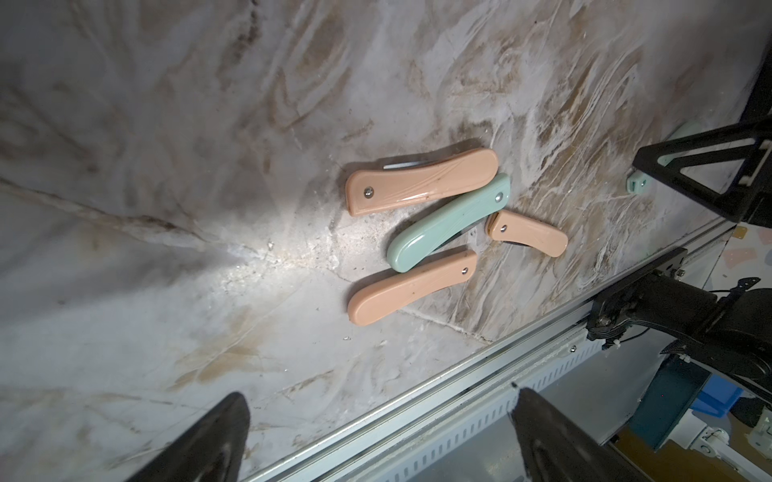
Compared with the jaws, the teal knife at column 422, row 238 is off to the right.
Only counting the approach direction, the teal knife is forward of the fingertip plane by 8.9 centimetres.
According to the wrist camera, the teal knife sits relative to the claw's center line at 1.9 centimetres up.
